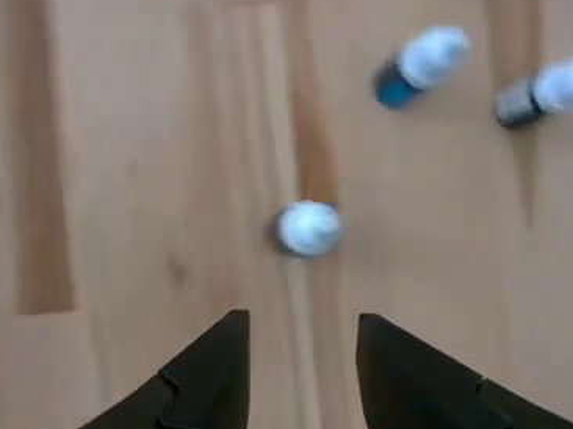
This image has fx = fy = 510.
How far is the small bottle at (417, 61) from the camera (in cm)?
18.4
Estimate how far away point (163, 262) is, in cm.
19.4
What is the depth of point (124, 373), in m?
0.19
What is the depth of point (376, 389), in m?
0.09
